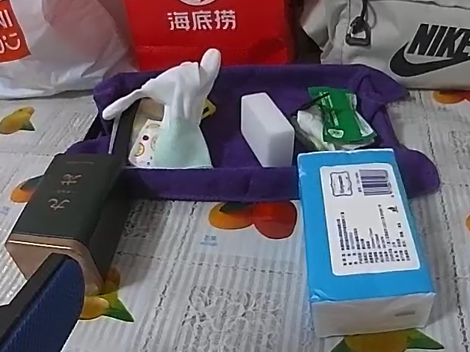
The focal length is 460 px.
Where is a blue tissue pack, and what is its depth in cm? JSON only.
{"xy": [367, 267], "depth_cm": 31.0}
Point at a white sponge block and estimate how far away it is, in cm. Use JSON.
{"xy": [268, 132], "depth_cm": 45.3}
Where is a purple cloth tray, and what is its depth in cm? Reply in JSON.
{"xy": [239, 179], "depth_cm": 43.3}
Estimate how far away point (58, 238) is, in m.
0.333
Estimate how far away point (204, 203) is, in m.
0.447
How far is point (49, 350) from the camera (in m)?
0.082
